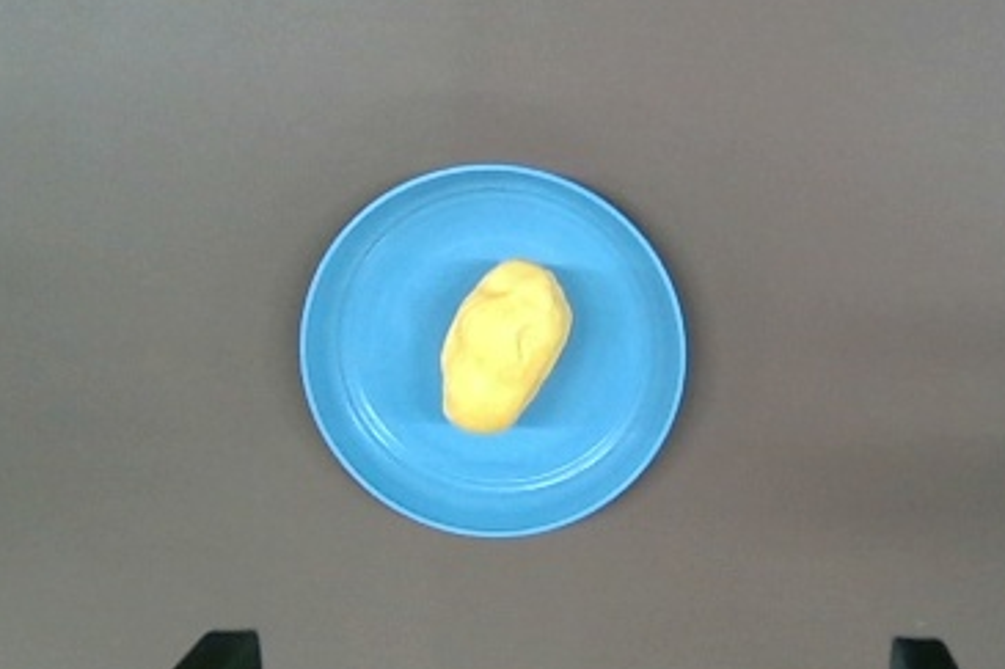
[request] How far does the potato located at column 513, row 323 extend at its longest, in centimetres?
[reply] I'd guess 8.7 centimetres.
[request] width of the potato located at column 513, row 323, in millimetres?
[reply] I'd say 53 millimetres.
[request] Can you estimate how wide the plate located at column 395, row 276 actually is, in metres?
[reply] I'd put it at 0.200 metres.
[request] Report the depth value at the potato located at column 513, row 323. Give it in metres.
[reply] I'd say 0.512 metres.
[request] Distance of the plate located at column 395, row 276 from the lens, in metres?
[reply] 0.562 metres.
